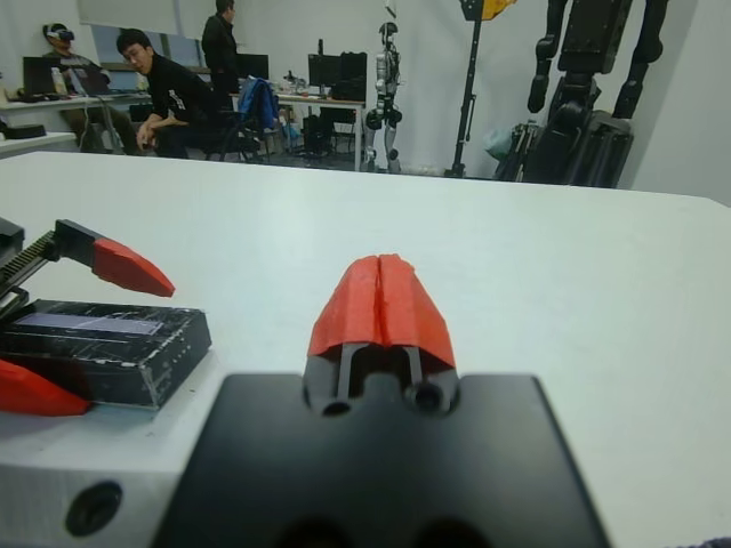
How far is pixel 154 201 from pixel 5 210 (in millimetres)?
166

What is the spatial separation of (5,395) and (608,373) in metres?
0.308

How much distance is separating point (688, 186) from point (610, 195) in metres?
1.853

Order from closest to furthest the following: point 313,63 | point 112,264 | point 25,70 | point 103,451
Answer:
point 103,451 → point 112,264 → point 25,70 → point 313,63

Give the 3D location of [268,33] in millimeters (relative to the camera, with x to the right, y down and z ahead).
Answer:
(-1085, -2643, 3405)

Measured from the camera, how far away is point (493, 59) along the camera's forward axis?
241.6 centimetres

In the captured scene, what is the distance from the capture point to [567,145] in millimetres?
1509

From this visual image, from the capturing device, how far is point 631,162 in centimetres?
210.0

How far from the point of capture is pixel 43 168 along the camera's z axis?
23.27 inches

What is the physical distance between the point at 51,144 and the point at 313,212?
97.1 centimetres

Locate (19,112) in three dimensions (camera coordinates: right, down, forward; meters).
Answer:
(-1.956, -1.007, 1.780)

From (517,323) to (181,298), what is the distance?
0.823 ft

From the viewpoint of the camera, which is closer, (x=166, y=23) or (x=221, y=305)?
(x=221, y=305)

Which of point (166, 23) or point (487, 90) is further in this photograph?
point (166, 23)

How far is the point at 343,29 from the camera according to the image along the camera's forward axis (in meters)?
3.137

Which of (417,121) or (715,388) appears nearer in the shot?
(715,388)

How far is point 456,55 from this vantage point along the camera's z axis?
246.4cm

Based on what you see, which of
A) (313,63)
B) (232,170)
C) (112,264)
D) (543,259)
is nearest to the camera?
(112,264)

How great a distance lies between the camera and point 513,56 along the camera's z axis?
2375 mm

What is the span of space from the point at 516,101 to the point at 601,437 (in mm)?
2914

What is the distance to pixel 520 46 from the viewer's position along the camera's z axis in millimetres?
2337

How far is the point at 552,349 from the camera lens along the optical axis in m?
0.222

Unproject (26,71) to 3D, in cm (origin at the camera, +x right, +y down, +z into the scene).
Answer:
(-207.2, -133.1, 190.5)
